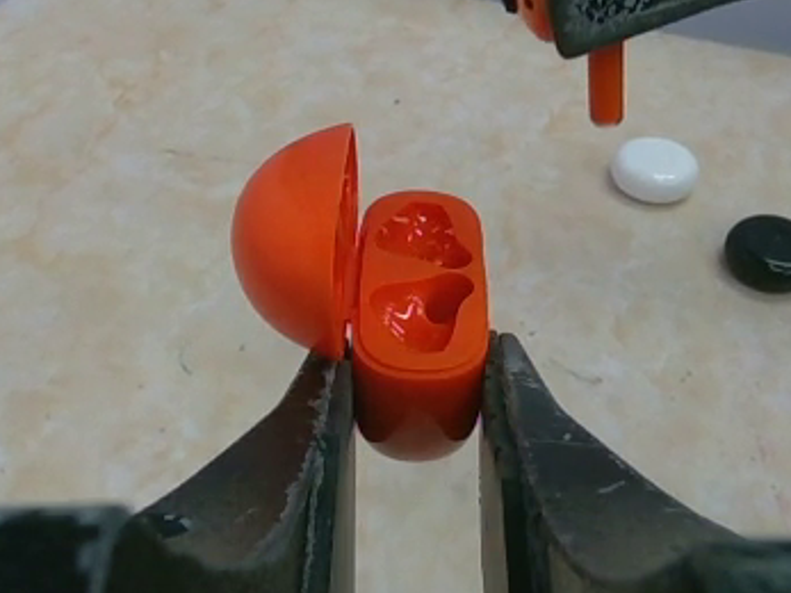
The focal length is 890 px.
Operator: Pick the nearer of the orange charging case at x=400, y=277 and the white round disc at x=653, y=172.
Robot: the orange charging case
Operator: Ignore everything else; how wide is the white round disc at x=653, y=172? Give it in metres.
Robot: about 0.047 metres
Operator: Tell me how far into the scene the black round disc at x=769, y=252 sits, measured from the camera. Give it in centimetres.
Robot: about 45.3 centimetres
